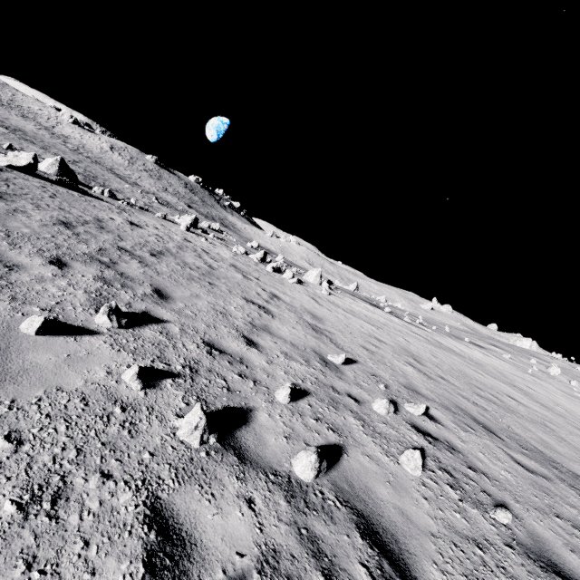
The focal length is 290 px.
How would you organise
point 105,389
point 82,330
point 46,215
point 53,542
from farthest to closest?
1. point 46,215
2. point 82,330
3. point 105,389
4. point 53,542

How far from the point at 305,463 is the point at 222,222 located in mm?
79751

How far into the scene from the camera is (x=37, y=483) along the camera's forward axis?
78.9 inches

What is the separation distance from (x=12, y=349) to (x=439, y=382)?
10.0 metres

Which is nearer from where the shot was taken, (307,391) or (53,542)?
(53,542)

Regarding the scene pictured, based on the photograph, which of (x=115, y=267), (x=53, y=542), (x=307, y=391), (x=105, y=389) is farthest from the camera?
(x=115, y=267)

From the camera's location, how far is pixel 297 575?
2143 mm

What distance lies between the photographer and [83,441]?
7.98 feet

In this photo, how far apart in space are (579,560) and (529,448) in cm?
391

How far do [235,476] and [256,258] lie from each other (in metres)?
18.4

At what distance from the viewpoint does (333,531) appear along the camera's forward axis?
8.60 ft

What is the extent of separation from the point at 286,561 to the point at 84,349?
3.15 metres

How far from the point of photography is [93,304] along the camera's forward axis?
15.6 feet

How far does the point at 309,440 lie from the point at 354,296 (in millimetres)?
19204

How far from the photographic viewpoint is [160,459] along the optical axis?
2.58 metres

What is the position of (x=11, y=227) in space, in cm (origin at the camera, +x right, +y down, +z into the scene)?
(-635, -144, 661)

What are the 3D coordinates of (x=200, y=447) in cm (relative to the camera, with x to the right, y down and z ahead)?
(-89, 157, 289)

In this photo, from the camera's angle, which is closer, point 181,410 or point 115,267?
point 181,410

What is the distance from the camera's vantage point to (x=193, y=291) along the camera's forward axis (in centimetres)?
779

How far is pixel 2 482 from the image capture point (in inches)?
75.7

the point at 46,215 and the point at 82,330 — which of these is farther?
the point at 46,215

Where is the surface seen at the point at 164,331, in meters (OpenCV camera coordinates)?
(-2.13, 0.70, 4.91)

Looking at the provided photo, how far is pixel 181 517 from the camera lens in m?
2.19
